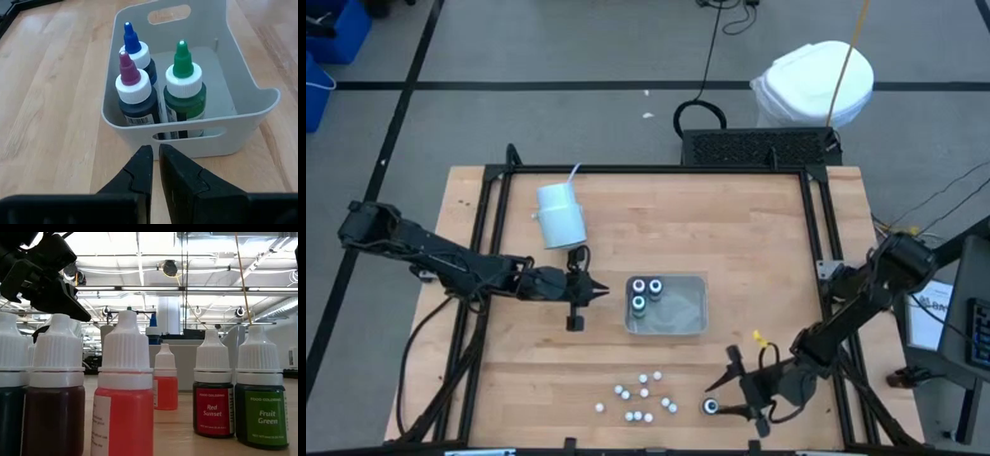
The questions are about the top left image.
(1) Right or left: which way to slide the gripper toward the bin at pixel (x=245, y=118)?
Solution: Right.
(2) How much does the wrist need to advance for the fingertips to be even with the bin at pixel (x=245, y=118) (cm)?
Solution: 4.1 centimetres.
